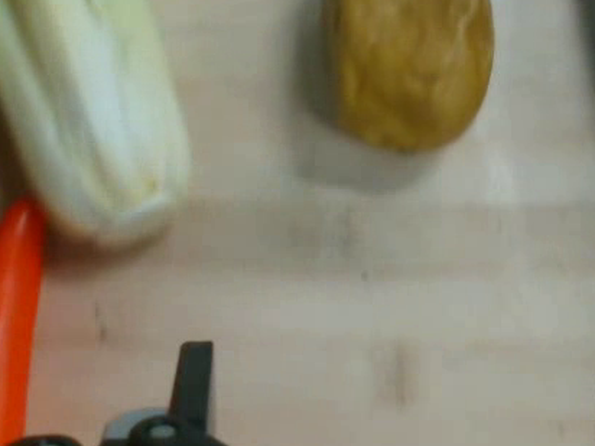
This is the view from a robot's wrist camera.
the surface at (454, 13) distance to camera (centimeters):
30.6
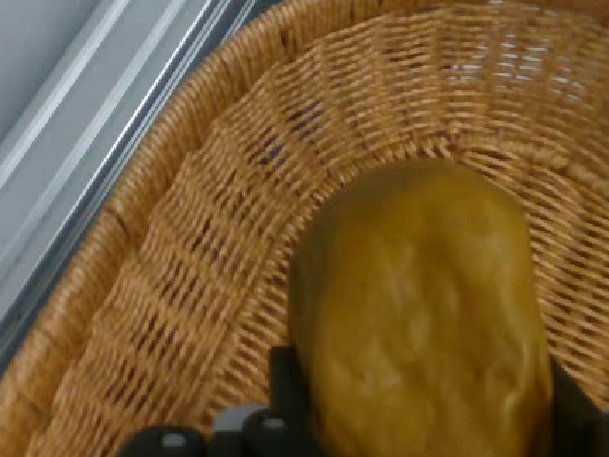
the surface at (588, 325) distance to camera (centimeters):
33.9
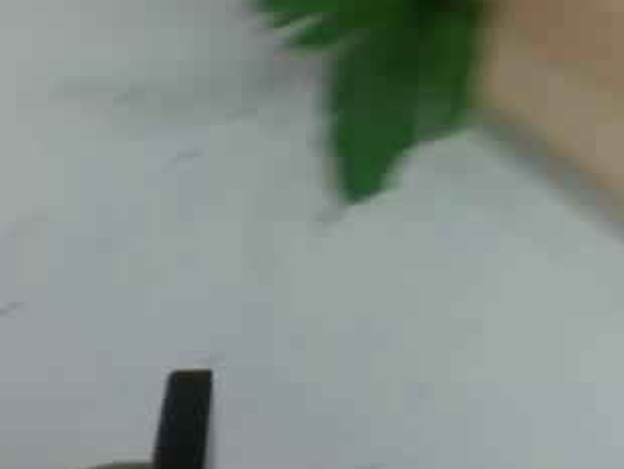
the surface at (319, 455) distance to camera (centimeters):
36.4
